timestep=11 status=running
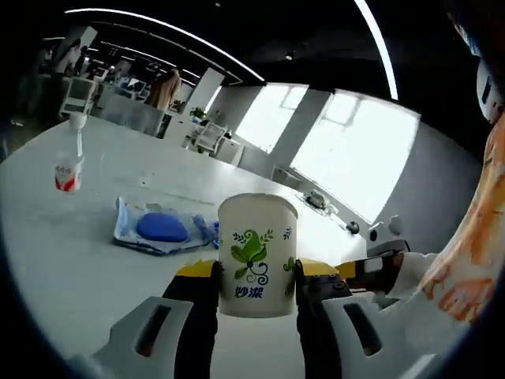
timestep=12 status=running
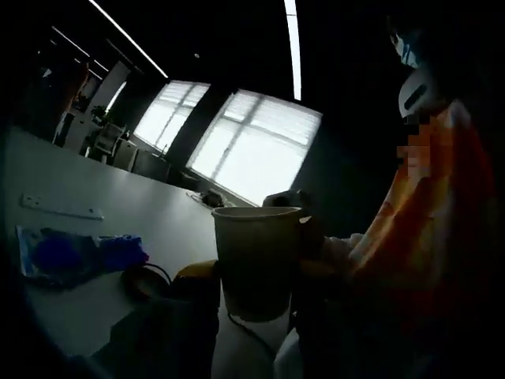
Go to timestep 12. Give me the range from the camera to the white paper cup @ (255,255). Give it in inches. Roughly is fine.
4
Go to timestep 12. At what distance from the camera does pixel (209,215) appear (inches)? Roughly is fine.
45
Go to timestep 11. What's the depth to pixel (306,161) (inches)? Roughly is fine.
110
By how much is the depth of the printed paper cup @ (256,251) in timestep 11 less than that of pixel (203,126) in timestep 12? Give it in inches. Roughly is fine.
107
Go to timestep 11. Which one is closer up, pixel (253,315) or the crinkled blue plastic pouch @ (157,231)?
pixel (253,315)
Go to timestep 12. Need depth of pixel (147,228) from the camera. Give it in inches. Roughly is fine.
18
